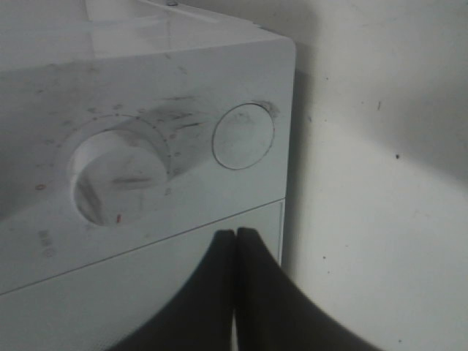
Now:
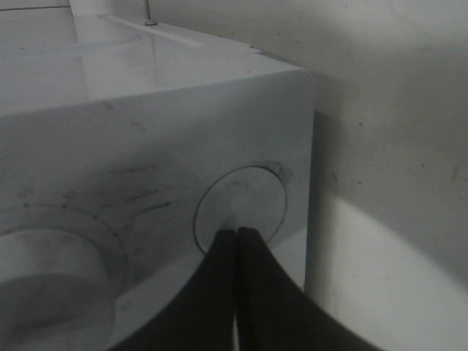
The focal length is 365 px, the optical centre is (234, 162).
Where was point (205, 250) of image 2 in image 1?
[219, 160]
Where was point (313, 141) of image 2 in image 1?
[295, 94]
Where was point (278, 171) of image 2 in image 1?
[269, 109]
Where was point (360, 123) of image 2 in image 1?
[327, 78]
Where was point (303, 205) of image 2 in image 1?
[286, 135]
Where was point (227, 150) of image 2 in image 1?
[236, 90]
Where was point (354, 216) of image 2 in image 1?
[321, 146]
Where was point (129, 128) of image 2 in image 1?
[176, 71]
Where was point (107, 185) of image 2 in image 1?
[162, 107]
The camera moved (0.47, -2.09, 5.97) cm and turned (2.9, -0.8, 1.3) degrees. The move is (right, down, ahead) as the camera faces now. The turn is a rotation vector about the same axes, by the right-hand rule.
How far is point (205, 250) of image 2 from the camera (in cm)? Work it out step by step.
In image 1: (219, 160)
Lens distortion: small
Without the rotation = (219, 160) rotated by (-2.9, 0.8, -1.3) degrees = (224, 179)
Shift in y = 179 - 250 = -71 px
Pixels from centre = 179 - 162 = 17 px
Depth = (focal length * move down - pixels from centre * move ahead) / shift = (365 * (-2.09) - 17 * 5.97) / (-71) = (-762.85 - 101.49) / (-71) = -864.34 / (-71) = 12.2 cm
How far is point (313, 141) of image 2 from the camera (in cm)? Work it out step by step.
In image 1: (295, 94)
Lens distortion: small
Without the rotation = (295, 94) rotated by (-2.9, 0.8, -1.3) degrees = (298, 111)
Shift in y = 111 - 141 = -30 px
Pixels from centre = 111 - 162 = -51 px
Depth = (focal length * move down - pixels from centre * move ahead) / shift = (365 * (-2.09) - (-51) * 5.97) / (-30) = (-762.85 - (-304.47)) / (-30) = -458.38 / (-30) = 15.3 cm
